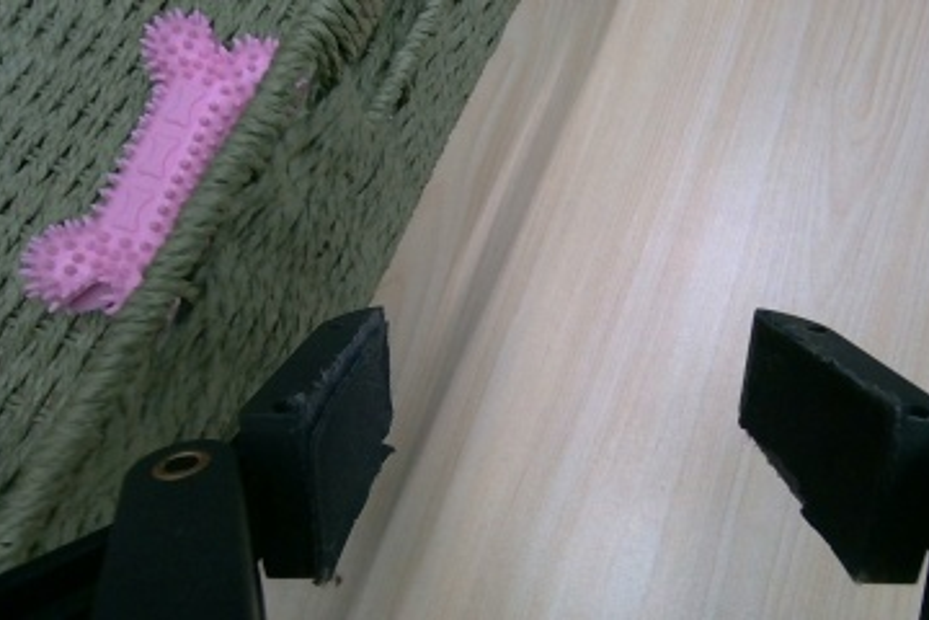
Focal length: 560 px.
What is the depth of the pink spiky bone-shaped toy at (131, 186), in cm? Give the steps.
Physical size: about 10.8 cm
Endpoints: (66, 308), (213, 35)
Apparent size = sqrt((213 - 66)^2 + (308 - 35)^2) = 310 px
Distance = focal length * physical size / apparent size = 560 * 10.8 / 310 = 19.5 cm
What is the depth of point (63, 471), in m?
0.09
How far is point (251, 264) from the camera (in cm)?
12.1
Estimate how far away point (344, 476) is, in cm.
8.0
